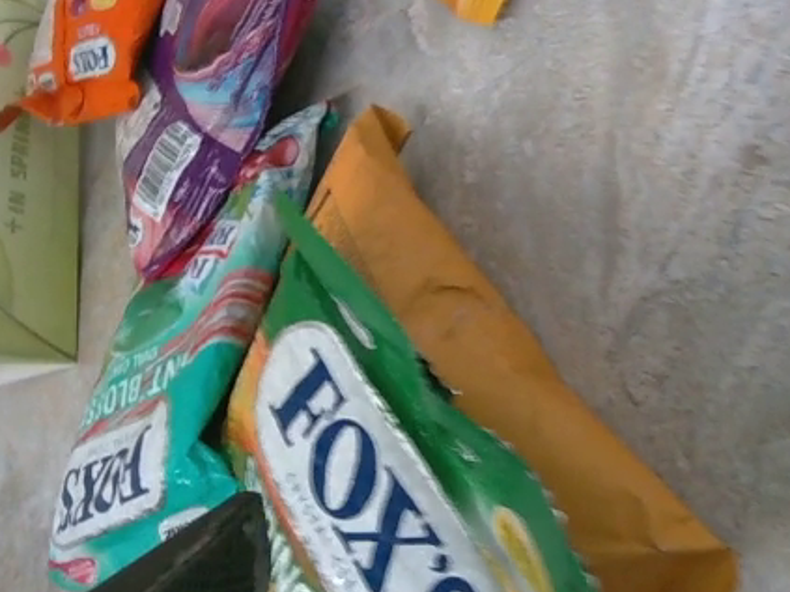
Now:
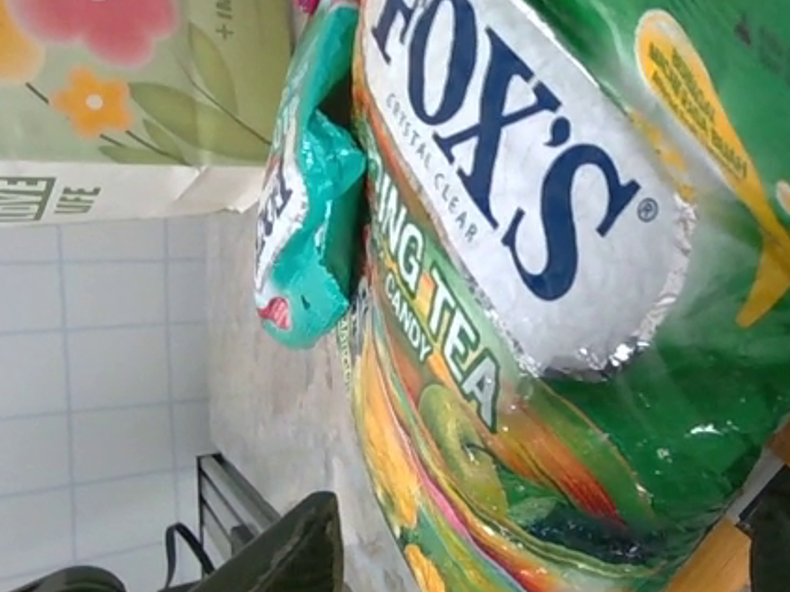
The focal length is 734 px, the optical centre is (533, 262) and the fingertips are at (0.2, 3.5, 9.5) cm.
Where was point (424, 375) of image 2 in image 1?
out of view
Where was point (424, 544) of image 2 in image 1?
out of view
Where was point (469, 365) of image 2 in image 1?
out of view
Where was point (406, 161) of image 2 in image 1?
[303, 533]
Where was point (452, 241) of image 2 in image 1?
out of view
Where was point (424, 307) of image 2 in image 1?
out of view
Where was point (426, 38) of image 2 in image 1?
[330, 446]
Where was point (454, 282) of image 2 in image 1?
out of view
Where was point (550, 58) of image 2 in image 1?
[435, 508]
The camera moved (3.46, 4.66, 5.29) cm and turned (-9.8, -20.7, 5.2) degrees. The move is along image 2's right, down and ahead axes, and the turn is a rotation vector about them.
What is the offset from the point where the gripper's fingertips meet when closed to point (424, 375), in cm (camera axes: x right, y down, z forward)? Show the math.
Match in image 1: out of view, so can't triangulate
Depth by eye ~ 11.6 cm
Right of the camera = (x - centre x) * depth / focal length = (424 - 533) * 11.6 / 734 = -1.7 cm
Down from the camera = (y - centre y) * depth / focal length = (375 - 262) * 11.6 / 734 = 1.8 cm
From the fingertips = (right, down, depth) - fingertips = (-1.7, 1.8, 11.6) - (0.2, 3.5, 9.5) = (-1.9, -1.7, 2.1) cm
Would the fingertips close on that exact spot? no
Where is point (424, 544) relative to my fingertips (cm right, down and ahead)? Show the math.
Match in image 1: out of view, so can't triangulate
Depth by eye ~ 13.5 cm
Right of the camera = (x - centre x) * depth / focal length = (424 - 533) * 13.5 / 734 = -2.0 cm
Down from the camera = (y - centre y) * depth / focal length = (544 - 262) * 13.5 / 734 = 5.2 cm
From the fingertips = (right, down, depth) - fingertips = (-2.0, 5.2, 13.5) - (0.2, 3.5, 9.5) = (-2.2, 1.7, 4.0) cm
Would the fingertips close on that exact spot? no
